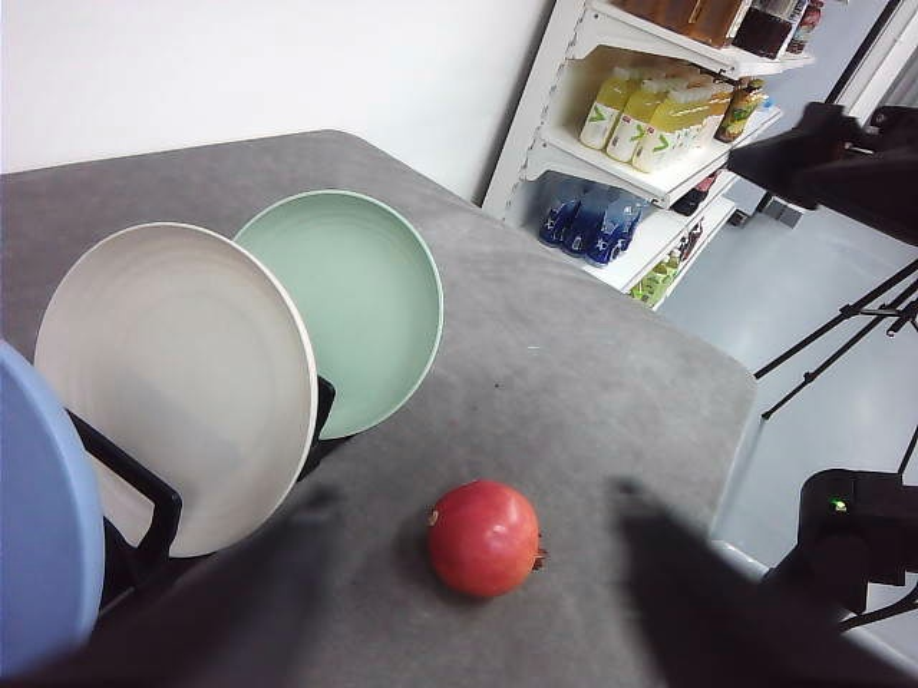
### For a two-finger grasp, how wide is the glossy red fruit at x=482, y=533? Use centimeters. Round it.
8 cm

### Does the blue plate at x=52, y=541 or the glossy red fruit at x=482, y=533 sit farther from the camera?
the glossy red fruit

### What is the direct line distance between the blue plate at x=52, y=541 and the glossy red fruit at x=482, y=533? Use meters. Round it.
0.25 m

